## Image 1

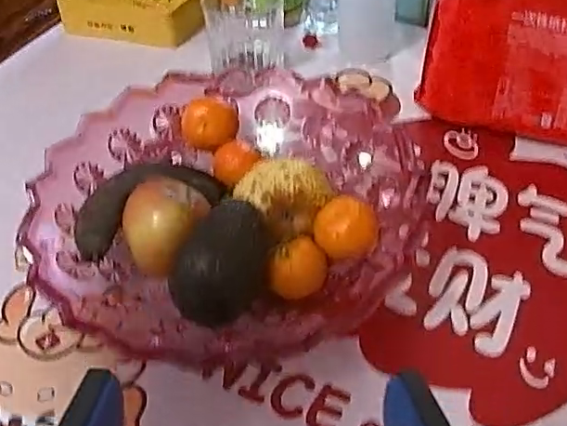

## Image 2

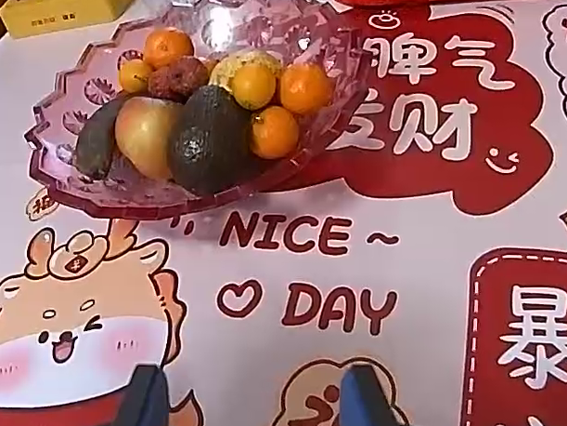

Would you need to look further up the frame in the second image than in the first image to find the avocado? Yes.
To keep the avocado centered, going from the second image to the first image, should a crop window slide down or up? Down.
